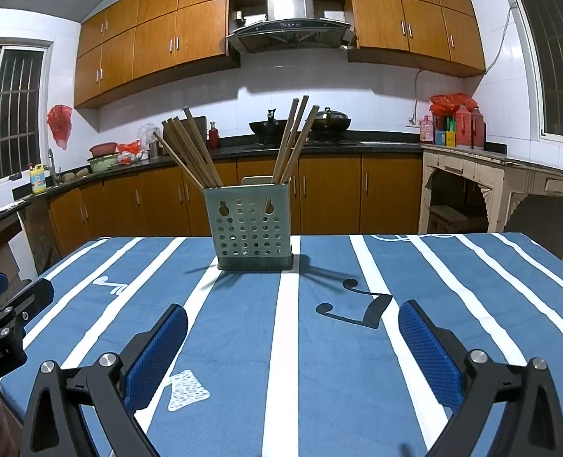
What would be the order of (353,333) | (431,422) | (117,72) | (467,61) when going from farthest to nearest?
1. (117,72)
2. (467,61)
3. (353,333)
4. (431,422)

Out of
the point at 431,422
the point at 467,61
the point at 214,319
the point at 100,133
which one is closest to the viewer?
the point at 431,422

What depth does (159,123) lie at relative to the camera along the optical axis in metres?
2.004

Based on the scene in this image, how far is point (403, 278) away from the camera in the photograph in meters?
0.364

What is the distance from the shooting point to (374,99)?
70.22 inches

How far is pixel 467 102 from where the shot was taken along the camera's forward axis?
1.449 m

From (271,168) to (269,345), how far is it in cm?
134.5

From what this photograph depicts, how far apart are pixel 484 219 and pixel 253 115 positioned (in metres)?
1.817

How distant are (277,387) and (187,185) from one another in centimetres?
157.8

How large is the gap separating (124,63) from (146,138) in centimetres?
75.1

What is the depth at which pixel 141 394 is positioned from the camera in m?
0.064

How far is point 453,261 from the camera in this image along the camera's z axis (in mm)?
392

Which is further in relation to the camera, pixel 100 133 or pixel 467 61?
pixel 100 133

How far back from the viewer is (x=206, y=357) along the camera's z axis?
0.793ft

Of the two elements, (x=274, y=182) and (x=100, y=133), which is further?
(x=100, y=133)

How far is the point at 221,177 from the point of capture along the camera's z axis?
155.2cm

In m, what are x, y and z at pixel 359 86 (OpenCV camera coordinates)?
(0.618, -1.157, 1.765)

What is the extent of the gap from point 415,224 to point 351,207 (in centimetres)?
47.5

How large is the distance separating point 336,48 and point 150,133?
176.6 cm

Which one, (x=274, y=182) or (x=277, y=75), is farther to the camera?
(x=277, y=75)

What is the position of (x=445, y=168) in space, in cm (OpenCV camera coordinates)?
(82.8, -31.0, 106.4)

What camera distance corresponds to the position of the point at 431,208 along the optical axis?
1.267 meters

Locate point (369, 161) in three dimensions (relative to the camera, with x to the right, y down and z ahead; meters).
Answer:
(0.526, -0.409, 1.433)
